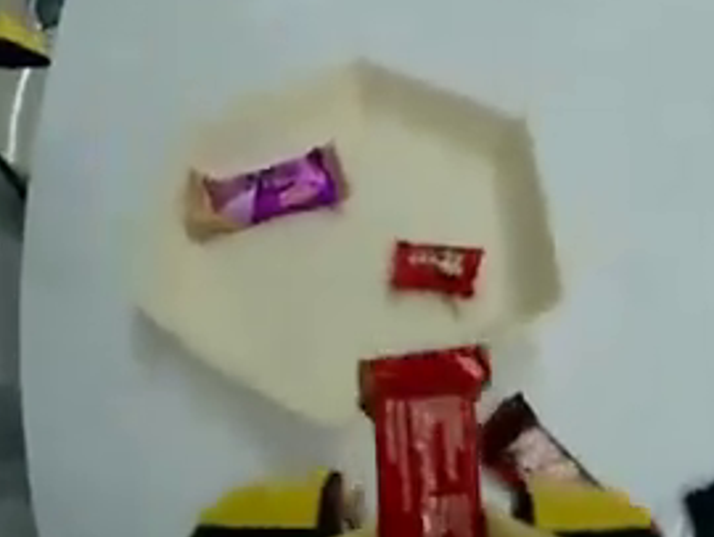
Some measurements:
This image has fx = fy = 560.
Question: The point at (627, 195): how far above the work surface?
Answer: 0.0 centimeters.

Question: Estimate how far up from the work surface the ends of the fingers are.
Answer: 11.0 centimeters.

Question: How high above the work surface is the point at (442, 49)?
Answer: 0.0 centimeters.

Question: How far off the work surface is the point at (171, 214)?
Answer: 2.4 centimeters.

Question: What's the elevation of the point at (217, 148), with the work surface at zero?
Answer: 1.7 centimeters.

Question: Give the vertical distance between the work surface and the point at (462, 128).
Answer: 1.9 centimeters.

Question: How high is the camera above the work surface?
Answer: 24.5 centimeters.

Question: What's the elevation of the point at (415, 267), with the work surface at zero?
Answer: 1.7 centimeters.

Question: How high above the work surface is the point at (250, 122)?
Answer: 2.2 centimeters.

